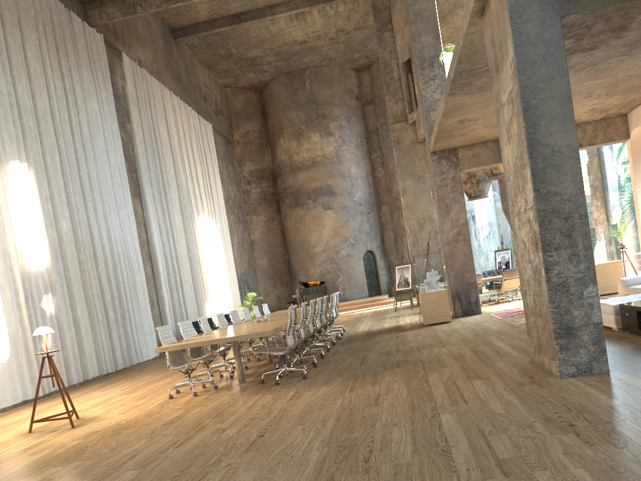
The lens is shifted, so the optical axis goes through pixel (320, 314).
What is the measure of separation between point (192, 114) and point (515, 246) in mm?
17591

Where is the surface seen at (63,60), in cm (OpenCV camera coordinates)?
(-582, -576, 1246)

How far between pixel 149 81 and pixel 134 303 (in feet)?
25.3

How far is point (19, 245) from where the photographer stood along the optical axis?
9.94 meters

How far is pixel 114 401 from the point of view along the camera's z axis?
27.3 ft

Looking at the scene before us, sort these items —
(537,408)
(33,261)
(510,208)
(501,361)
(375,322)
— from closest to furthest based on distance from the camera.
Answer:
(537,408) < (510,208) < (501,361) < (33,261) < (375,322)

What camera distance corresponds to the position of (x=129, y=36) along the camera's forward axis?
54.5 ft

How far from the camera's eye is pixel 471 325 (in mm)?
10763

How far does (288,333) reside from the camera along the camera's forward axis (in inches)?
294

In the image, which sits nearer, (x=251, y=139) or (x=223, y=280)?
(x=223, y=280)

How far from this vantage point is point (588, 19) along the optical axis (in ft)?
16.7

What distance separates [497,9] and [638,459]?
4448 mm

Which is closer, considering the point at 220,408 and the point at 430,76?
the point at 220,408

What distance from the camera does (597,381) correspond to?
4857 millimetres

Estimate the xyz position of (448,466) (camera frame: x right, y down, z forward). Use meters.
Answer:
(0.79, 0.93, 3.38)

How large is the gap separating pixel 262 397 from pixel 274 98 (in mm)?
23373

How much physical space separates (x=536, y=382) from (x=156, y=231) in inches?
518

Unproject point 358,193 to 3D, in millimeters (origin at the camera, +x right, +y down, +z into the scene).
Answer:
(1873, -5917, 26759)

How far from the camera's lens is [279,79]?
26.6 m

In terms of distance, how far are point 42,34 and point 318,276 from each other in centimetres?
1670

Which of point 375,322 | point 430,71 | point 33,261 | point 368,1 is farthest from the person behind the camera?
point 368,1

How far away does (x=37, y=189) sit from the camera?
423 inches

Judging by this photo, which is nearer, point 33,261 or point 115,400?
point 115,400
